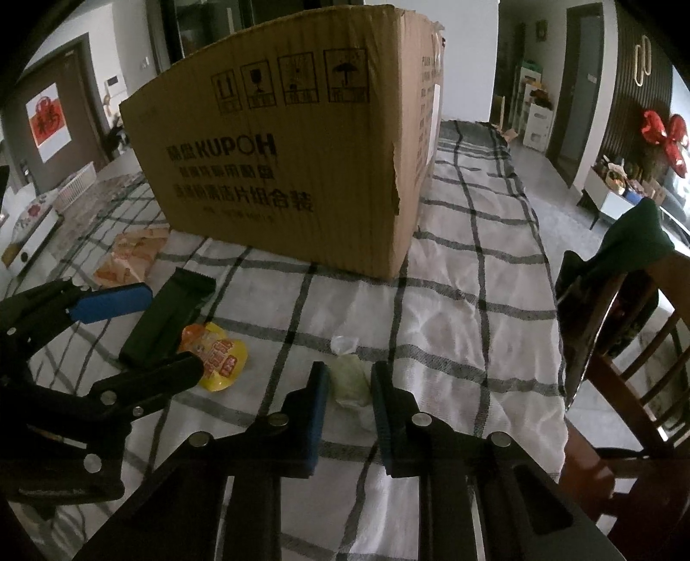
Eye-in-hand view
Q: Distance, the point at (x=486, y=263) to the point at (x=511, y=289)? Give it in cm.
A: 2.7
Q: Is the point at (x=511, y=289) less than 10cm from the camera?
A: No
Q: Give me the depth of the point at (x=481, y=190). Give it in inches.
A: 9.2
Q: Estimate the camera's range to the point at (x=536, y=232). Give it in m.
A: 0.186
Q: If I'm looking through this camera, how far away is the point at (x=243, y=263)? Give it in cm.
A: 18.7
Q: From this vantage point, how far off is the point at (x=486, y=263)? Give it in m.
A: 0.171
